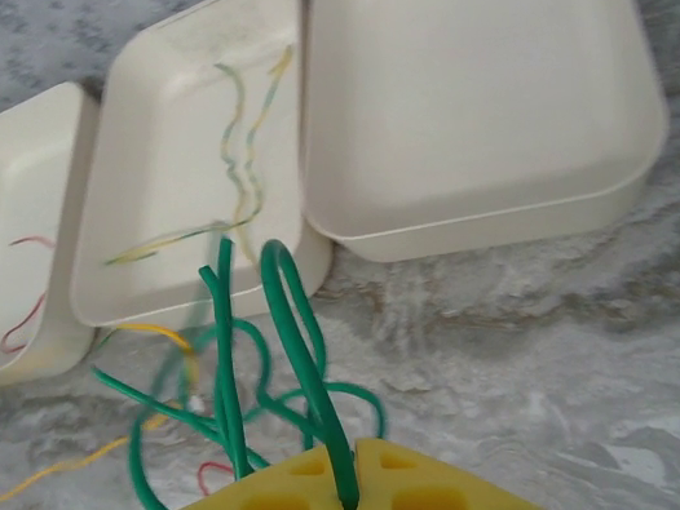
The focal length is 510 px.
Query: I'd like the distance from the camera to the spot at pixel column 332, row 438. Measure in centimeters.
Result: It's 8.6 centimeters away.
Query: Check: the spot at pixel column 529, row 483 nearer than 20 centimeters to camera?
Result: nope
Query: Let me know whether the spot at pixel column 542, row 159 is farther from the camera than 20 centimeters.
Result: yep
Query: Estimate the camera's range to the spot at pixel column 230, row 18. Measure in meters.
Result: Somewhere near 0.586 meters.
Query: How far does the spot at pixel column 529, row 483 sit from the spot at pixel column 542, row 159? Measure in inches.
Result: Looks like 9.8 inches.
